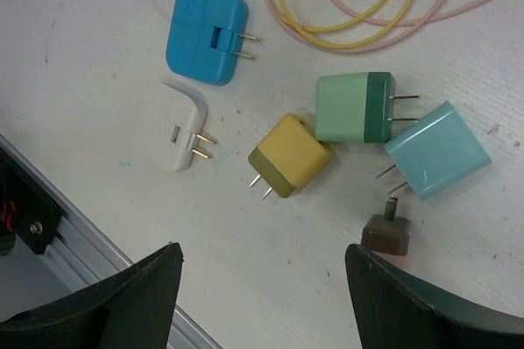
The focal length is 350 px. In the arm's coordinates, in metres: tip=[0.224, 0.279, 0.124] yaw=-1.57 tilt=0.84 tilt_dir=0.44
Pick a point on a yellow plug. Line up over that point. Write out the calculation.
Yellow plug: pixel (289, 156)
Going straight down, the gripper lands at: (330, 215)
Error right in the picture ≈ -0.022 m
Error up in the picture ≈ 0.042 m
Picture right, in the arm's axes = (cos(yaw), sin(yaw)) = (cos(-1.57), sin(-1.57)) = (0.001, -1.000)
Picture up, in the arm's axes = (-sin(yaw), cos(yaw)) = (1.000, 0.001)
Move = error right × picture right + error up × picture up = -0.022 × (0.001, -1.000) + 0.042 × (1.000, 0.001) = (0.042, 0.022) m
New position = tip + move = (0.224, 0.279) + (0.042, 0.022) = (0.266, 0.301) m
Length of the move = √(0.042² + 0.022²) = 0.047 m
Lined up before moving (within 0.02 m)? 0.047 ≥ 0.02, so no
